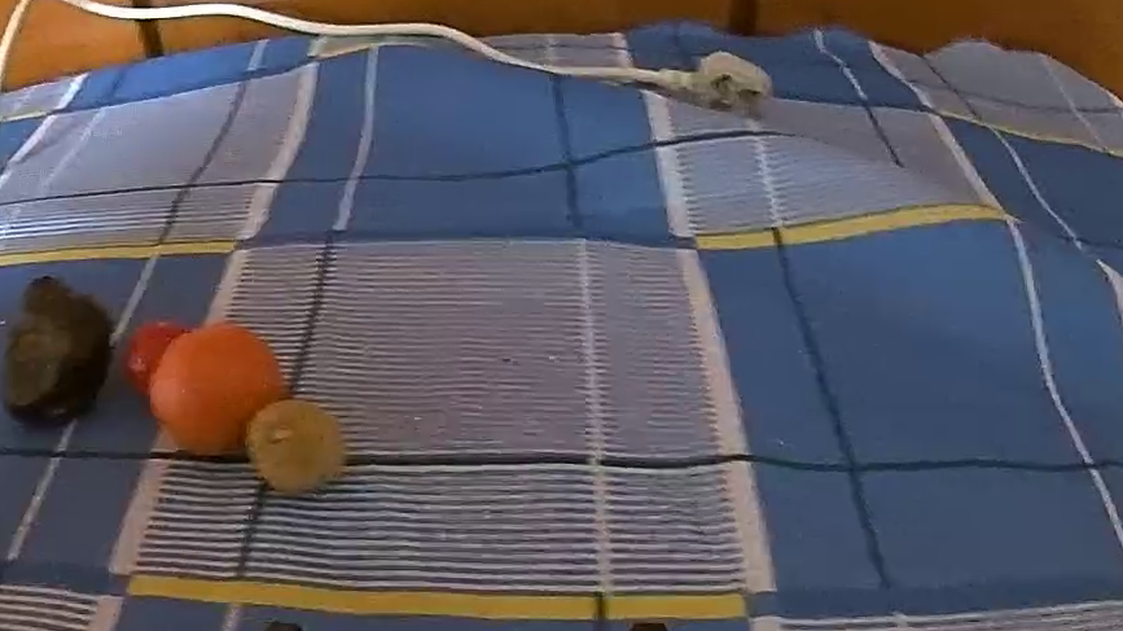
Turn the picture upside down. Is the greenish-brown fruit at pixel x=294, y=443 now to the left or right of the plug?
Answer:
right
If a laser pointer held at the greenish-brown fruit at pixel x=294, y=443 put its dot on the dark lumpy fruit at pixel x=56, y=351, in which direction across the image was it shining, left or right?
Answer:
left
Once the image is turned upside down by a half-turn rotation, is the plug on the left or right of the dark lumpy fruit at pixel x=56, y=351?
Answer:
left
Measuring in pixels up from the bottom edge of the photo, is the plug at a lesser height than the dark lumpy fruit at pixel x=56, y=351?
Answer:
no
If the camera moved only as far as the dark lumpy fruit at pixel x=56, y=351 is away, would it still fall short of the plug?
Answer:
yes
